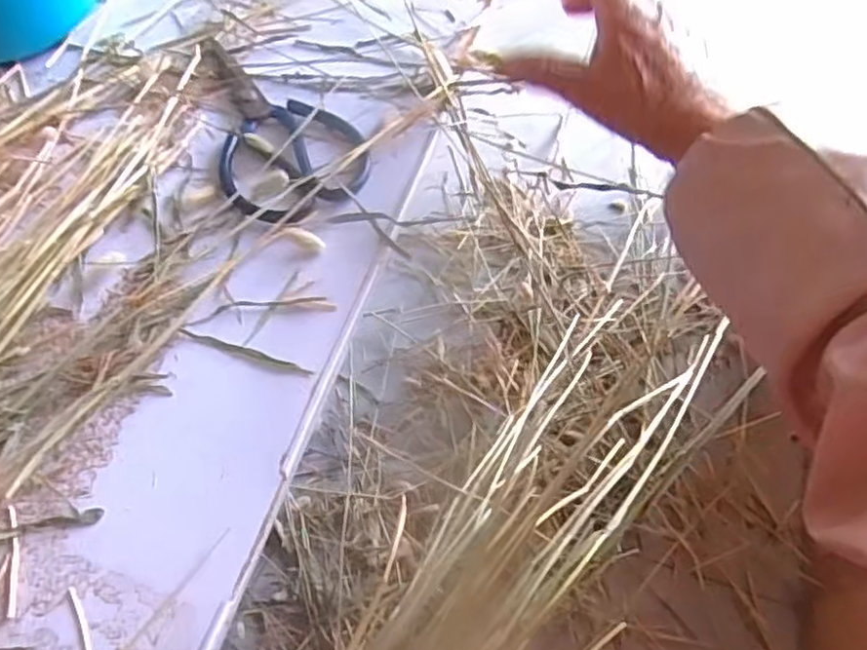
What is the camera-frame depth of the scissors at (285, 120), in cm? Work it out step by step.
Edge pixels: (203, 54), (370, 157)
Physical size parallel to the image plane ≈ 13.6 cm
Size in pixels = √((370 − 203)² + (157 − 54)²) = 196 px
Focal length ≈ 660 px
Depth = focal length × physical size ÷ size in pixels = 660 × 13.6 ÷ 196 = 45.8 cm
